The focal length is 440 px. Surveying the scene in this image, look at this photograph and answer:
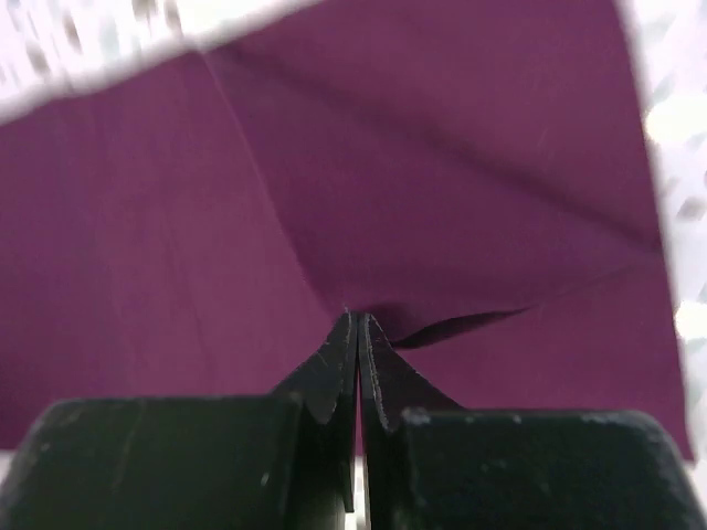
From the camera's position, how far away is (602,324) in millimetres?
240

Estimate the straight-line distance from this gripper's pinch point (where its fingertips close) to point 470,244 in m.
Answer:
0.125

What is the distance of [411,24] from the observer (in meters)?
0.242

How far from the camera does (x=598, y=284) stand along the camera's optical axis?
237mm

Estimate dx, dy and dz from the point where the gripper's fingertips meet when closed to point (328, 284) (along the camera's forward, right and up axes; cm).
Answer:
(13.5, -2.1, 1.0)

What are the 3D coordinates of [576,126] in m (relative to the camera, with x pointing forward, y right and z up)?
(0.226, 0.112, 0.076)

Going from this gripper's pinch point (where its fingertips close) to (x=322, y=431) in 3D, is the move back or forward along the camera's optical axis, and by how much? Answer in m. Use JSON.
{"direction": "back", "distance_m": 0.107}

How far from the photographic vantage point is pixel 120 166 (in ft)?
1.068

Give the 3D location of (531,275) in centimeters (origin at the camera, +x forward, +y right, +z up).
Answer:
(24.3, 9.5, -0.2)

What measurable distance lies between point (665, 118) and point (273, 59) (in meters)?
0.222

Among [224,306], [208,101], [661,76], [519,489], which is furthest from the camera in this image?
[224,306]

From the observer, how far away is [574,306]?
24.3 centimetres

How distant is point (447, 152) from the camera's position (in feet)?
0.823

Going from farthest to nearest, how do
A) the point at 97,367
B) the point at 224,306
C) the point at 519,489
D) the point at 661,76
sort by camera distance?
the point at 97,367, the point at 224,306, the point at 661,76, the point at 519,489

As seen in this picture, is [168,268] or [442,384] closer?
[442,384]

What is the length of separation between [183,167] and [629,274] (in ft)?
0.959

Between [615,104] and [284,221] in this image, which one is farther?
[284,221]

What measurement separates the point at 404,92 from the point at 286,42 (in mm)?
82

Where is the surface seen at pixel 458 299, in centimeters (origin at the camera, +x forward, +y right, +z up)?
(25.8, 5.7, -1.7)

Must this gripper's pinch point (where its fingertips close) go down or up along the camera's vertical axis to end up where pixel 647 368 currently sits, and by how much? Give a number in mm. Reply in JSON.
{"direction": "down", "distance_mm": 35}

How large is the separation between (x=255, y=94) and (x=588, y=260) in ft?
0.735

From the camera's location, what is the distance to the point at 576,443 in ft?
0.104

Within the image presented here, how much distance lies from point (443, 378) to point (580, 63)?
0.628 feet

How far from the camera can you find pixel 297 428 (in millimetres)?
36

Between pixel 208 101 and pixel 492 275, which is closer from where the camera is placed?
pixel 492 275

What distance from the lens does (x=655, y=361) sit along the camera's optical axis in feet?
0.773

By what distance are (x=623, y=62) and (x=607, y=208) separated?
0.073m
